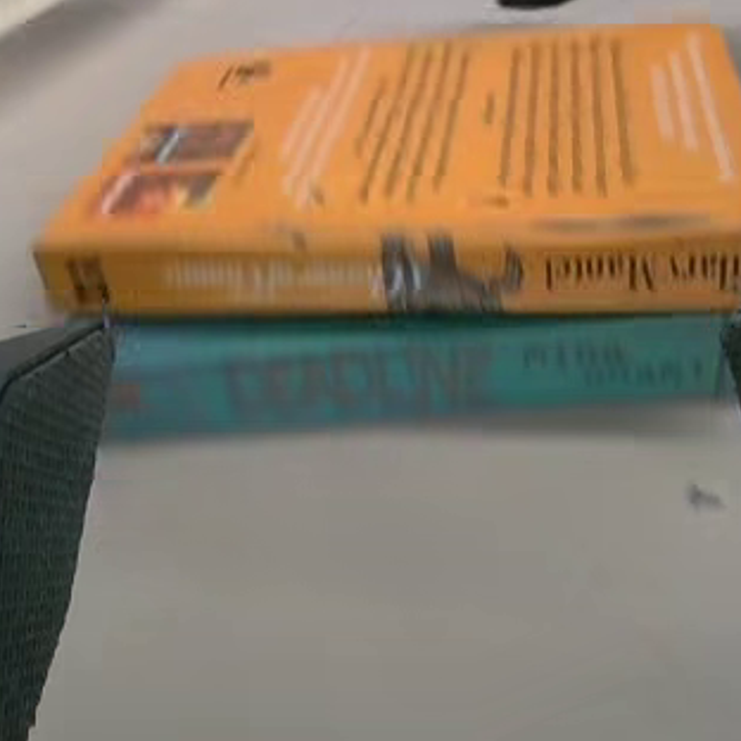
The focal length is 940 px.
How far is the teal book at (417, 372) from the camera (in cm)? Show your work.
Real size ≈ 3.1 cm
Edge pixels: (415, 318), (419, 415)
Size in pixels = √((419 - 415)² + (415 - 318)²) = 97 px
Depth = focal length × real size / size in pixels = 940 × 3.1 / 97 = 30.0 cm
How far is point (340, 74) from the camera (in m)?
0.386
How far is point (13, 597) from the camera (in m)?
0.074
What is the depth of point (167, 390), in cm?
30.2
